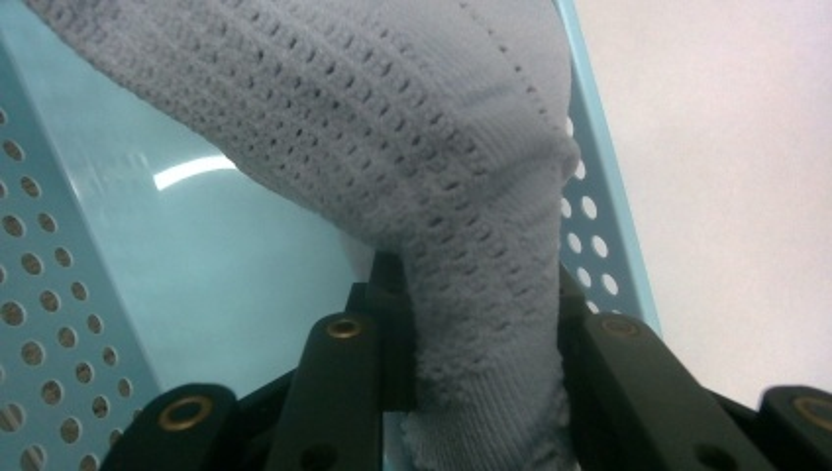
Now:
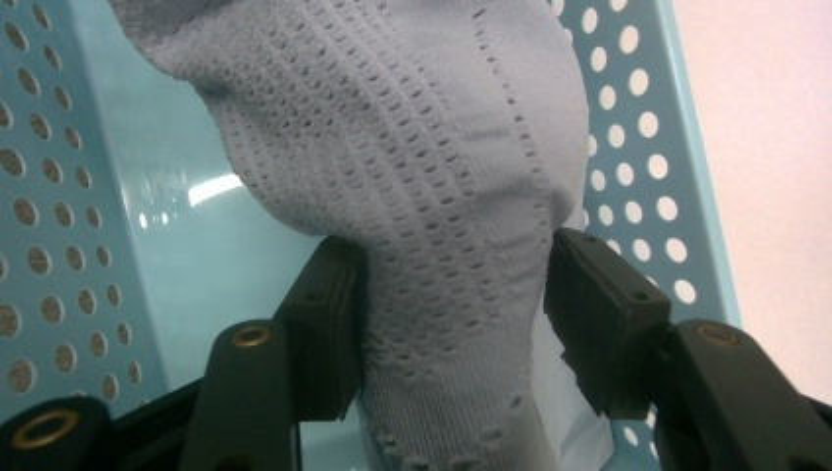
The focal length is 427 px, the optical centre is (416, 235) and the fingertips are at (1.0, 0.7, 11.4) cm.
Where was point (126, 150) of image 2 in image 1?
[72, 152]
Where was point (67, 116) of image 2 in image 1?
[5, 130]
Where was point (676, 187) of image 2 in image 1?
[593, 188]
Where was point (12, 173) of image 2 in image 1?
out of view
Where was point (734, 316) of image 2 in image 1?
[649, 308]
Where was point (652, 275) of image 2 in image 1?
[586, 268]
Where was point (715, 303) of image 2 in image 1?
[632, 295]
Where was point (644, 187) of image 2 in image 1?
[570, 185]
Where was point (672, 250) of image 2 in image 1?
[597, 246]
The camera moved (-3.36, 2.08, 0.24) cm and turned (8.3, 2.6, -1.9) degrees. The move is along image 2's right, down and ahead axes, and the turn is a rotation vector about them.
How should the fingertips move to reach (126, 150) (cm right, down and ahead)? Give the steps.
In image 1: (72, 152)
Lens distortion: small
Corrected for the turn = (72, 152) rotated by (-8.3, -2.6, 1.9) degrees = (48, 201)
Disparity in x = 48 - 126 = -78 px
Pixels from centre = 48 - 416 = -368 px
Depth = (focal length × move right - pixels from centre × move ahead) / disparity = (427 × (-3.36) - (-368) × 0.24) / (-78) = (-1434.72 - (-88.32)) / (-78) = -1346.4 / (-78) = 17.3 cm
Right of the camera = (x - centre x) × depth / focal length = (126 - 416) × 17.3 / 427 = -11.7 cm
Down from the camera = (y - centre y) × depth / focal length = (150 - 235) × 17.3 / 427 = -3.4 cm
From the fingertips = (right, down, depth) - fingertips = (-11.7, -3.4, 17.3) - (1.0, 0.7, 11.4) = (-12.7, -4.1, 5.9) cm
Between the fingers? no
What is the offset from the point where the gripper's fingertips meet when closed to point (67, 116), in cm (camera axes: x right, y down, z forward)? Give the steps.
In image 1: (5, 130)
Lens distortion: small
Corrected for the turn = (5, 130) rotated by (-8.3, -2.6, 1.9) degrees = (-19, 177)
Disparity in x = -19 - 67 = -86 px
Pixels from centre = -19 - 416 = -435 px
Depth = (focal length × move right - pixels from centre × move ahead) / disparity = (427 × (-3.36) - (-435) × 0.24) / (-86) = (-1434.72 - (-104.4)) / (-86) = -1330.32 / (-86) = 15.5 cm
Right of the camera ≈ -12.8 cm
Down from the camera ≈ -4.4 cm
From the fingertips = (right, down, depth) - fingertips = (-12.8, -4.4, 15.5) - (1.0, 0.7, 11.4) = (-13.8, -5.1, 4.1) cm
Between the fingers? no
